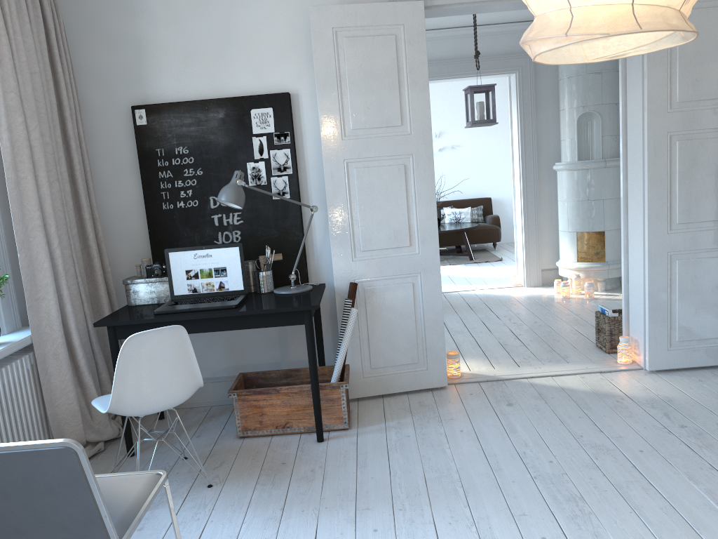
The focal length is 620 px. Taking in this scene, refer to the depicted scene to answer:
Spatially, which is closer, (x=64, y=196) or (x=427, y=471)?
(x=427, y=471)

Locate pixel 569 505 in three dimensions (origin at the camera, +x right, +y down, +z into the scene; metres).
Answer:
(0.85, 0.91, 2.53)

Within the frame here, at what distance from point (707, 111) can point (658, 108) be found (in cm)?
29

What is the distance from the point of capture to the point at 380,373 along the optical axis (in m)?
3.89

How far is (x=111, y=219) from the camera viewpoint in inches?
153

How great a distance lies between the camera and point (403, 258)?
12.5ft

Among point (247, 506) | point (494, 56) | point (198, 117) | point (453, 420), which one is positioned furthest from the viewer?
point (494, 56)

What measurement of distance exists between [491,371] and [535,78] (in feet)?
12.5

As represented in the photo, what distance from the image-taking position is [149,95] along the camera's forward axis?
12.3ft

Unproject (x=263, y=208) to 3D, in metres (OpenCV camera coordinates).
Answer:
(-0.58, -0.44, 3.80)

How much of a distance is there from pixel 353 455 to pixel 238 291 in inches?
44.4

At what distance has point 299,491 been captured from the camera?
2.83m

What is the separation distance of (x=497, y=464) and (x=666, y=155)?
2.15m

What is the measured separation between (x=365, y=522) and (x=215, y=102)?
98.9 inches

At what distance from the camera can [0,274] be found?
3133mm

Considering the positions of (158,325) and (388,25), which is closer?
(158,325)

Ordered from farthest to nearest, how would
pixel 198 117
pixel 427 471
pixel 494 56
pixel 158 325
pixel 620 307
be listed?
pixel 494 56, pixel 620 307, pixel 198 117, pixel 158 325, pixel 427 471

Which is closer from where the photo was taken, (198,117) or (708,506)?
(708,506)

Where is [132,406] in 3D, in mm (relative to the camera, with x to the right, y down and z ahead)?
(-986, 548, 2711)

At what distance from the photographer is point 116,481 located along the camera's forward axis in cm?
206

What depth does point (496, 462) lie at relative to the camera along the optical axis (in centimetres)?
294

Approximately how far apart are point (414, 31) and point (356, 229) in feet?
3.90

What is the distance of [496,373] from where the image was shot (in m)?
4.15
